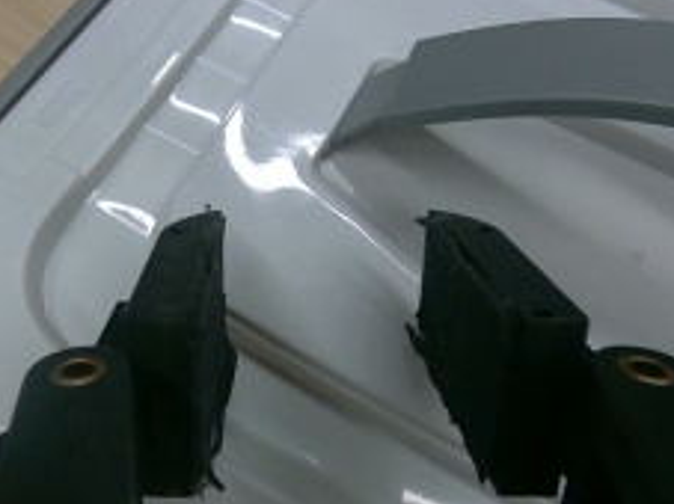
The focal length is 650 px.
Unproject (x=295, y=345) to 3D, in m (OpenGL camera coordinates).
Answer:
(-0.011, -0.024, -0.167)

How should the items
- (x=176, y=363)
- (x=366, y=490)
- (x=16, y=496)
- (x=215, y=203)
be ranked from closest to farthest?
(x=16, y=496), (x=176, y=363), (x=366, y=490), (x=215, y=203)

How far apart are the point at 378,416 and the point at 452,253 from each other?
0.08 meters

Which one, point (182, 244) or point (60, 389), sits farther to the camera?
point (182, 244)

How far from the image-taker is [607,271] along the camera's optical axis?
18.1cm

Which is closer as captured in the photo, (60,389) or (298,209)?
(60,389)

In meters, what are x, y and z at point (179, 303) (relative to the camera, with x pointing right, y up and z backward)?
(-0.019, -0.006, -0.077)

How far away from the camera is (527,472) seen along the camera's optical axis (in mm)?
83

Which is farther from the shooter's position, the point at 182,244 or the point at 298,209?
the point at 298,209

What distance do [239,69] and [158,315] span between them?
146mm

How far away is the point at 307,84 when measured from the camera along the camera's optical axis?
20.1cm

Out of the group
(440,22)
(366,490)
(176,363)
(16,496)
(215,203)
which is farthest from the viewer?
(440,22)

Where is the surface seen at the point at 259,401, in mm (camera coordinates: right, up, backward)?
(-20, -38, -163)

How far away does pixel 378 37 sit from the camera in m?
0.21

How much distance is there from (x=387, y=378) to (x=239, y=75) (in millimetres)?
105

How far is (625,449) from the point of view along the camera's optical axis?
0.211 ft

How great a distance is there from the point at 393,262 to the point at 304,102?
0.191 feet

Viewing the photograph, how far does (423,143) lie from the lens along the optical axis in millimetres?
191

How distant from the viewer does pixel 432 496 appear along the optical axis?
0.502 feet

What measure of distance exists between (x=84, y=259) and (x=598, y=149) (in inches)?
5.88

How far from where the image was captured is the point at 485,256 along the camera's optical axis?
0.09m

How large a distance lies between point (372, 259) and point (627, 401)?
112 millimetres

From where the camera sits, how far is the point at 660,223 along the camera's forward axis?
0.19 m
